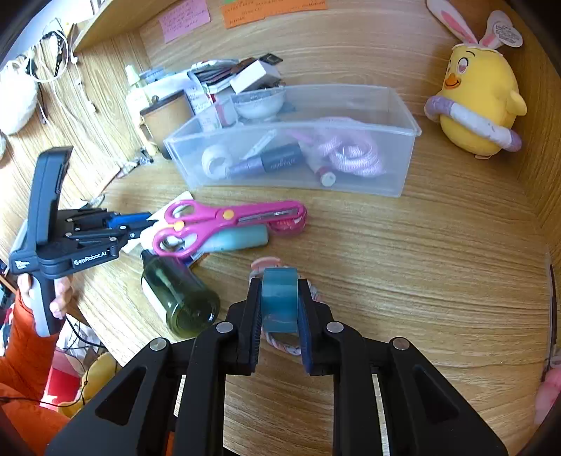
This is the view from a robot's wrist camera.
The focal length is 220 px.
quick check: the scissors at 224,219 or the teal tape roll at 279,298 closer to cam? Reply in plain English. The teal tape roll is closest.
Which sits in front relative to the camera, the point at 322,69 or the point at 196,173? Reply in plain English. Pretty sure it's the point at 196,173.
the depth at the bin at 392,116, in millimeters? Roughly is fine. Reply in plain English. It's roughly 212 mm from the lens.
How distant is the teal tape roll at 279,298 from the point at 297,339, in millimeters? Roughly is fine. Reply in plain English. Straight line: 47 mm.
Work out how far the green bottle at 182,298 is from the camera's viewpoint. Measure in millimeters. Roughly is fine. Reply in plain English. It's 119 mm away.
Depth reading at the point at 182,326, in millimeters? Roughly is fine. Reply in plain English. I'd estimate 122 mm.
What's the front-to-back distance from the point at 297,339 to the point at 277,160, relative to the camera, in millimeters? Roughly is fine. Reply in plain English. I'd say 73 mm.
